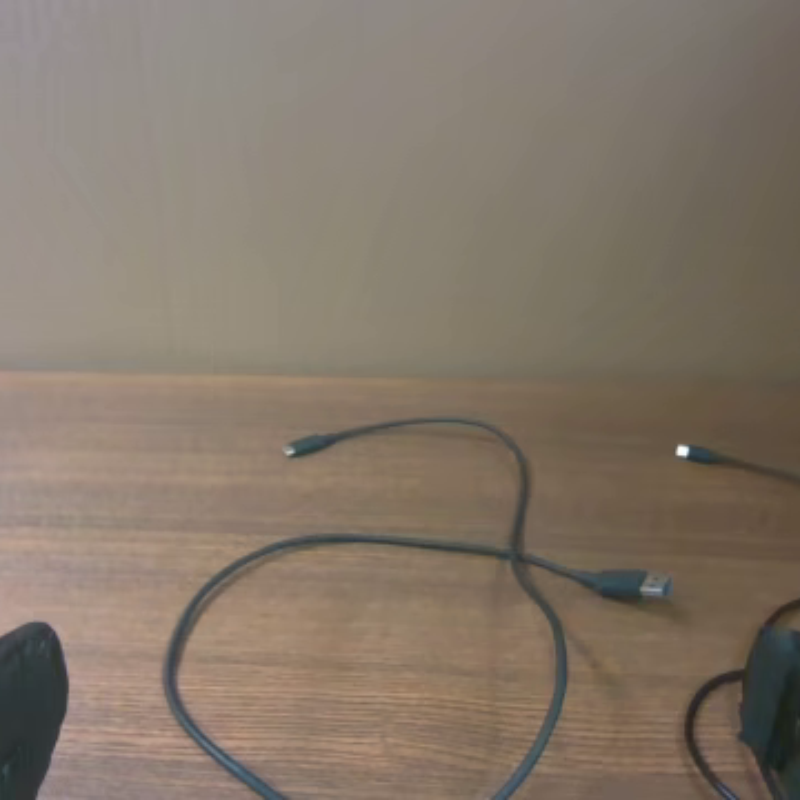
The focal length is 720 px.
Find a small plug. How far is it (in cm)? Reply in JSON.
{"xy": [625, 585], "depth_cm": 37.7}
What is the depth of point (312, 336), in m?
0.643
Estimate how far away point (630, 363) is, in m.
0.651
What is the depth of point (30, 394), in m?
0.601
